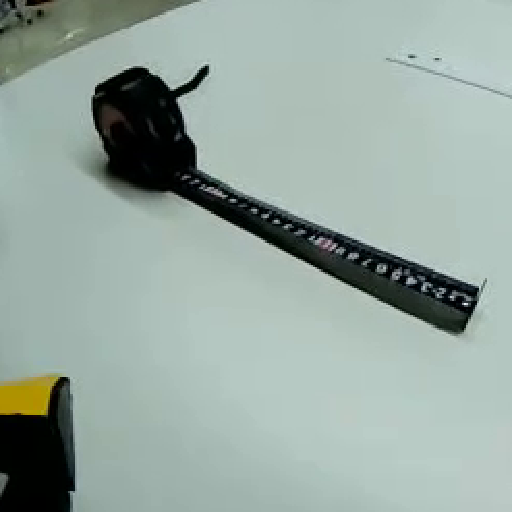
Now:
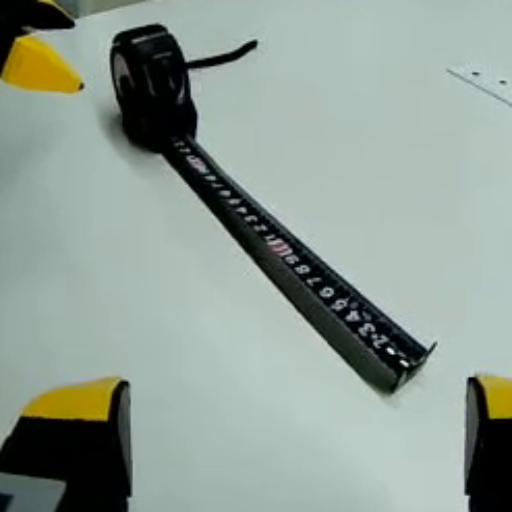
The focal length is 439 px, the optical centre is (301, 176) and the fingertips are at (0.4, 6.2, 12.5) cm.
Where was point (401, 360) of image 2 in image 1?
[463, 301]
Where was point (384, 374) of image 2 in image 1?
[453, 316]
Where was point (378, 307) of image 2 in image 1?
[427, 267]
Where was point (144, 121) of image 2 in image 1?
[145, 163]
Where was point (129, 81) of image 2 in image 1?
[125, 127]
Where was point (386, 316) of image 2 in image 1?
[436, 272]
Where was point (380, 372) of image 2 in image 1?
[448, 315]
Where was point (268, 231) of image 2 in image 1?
[308, 233]
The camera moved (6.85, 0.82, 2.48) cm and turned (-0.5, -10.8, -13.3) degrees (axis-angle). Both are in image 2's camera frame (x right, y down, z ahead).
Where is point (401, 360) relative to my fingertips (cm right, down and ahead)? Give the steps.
In image 1: (463, 301)
Lens distortion: large, but it mostly cancels out here
Corrected for the turn = (463, 301) rotated by (0.5, 10.8, 13.3) degrees = (527, 354)
Parallax in x = 527 − 401 = 126 px
Pixels from centre = 527 − 301 = 226 px
Depth = (focal length × move right − pixels from centre × move ahead) ÷ parallax = (439 × 6.85 − 226 × 2.48) ÷ 126 = (3007.15 − 560.48) ÷ 126 = 2446.67 ÷ 126 = 19.4 cm
Right of the camera ≈ 4.8 cm
Down from the camera ≈ 8.8 cm
Offset = (right, down, depth) − fingertips = (4.8, 8.8, 19.4) − (0.4, 6.2, 12.5) = (4.4, 2.6, 6.9) cm
Is that point where the fingertips would close? no
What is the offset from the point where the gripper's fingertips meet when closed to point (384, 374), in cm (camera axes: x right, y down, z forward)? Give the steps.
In image 1: (453, 316)
Lens distortion: large, but it mostly cancels out here
Corrected for the turn = (453, 316) rotated by (0.5, 10.8, 13.3) degrees = (511, 367)
Parallax in x = 511 − 384 = 127 px
Pixels from centre = 511 − 301 = 210 px
Depth = (focal length × move right − pixels from centre × move ahead) ÷ parallax = (439 × 6.85 − 210 × 2.48) ÷ 127 = (3007.15 − 520.8) ÷ 127 = 2486.35 ÷ 127 = 19.6 cm
Right of the camera ≈ 4.0 cm
Down from the camera ≈ 9.6 cm
Offset = (right, down, depth) − fingertips = (4.0, 9.6, 19.6) − (0.4, 6.2, 12.5) = (3.6, 3.4, 7.1) cm
Is that point where the fingertips would close? no
